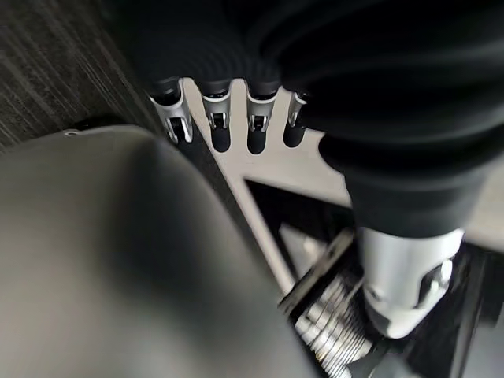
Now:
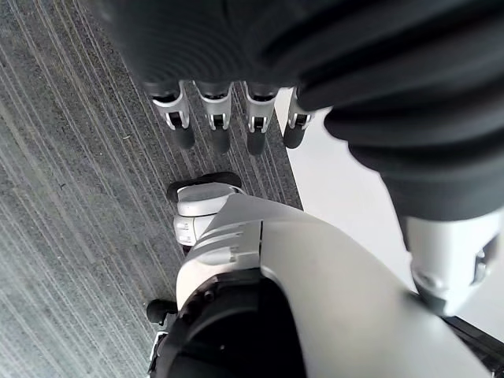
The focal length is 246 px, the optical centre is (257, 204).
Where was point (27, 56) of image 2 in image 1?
out of view
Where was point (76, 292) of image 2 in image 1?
out of view
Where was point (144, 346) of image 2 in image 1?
hidden
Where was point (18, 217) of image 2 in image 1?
out of view
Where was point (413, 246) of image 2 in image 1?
on the gripper
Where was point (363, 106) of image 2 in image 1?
on the gripper
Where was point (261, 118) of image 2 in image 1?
on the gripper
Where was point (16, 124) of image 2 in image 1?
out of view
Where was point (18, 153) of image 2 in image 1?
out of view
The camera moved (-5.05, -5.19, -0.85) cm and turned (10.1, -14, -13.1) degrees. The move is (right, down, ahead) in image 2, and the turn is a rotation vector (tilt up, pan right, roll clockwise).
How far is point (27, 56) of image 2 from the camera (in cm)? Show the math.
In image 1: out of view, so can't triangulate
Depth by eye ≈ 50.5 cm
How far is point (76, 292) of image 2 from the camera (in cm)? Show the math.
In image 1: out of view, so can't triangulate
Depth by eye ≈ 63.8 cm
